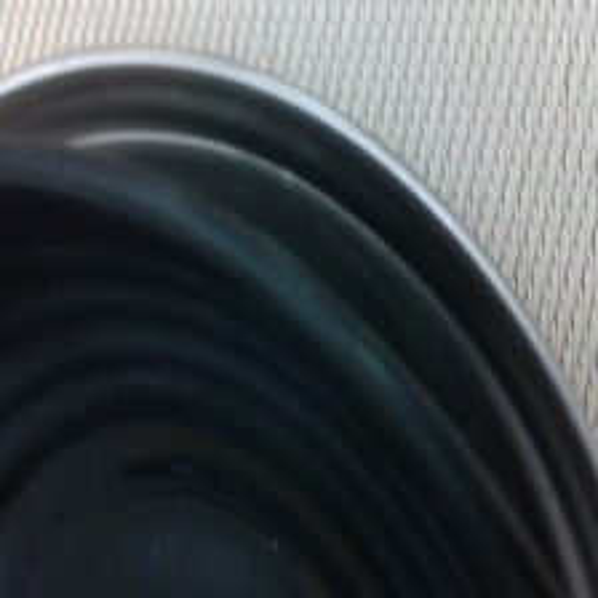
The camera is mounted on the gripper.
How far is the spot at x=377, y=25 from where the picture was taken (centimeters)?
11.5 centimeters.

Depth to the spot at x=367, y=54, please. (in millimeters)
115 millimeters.

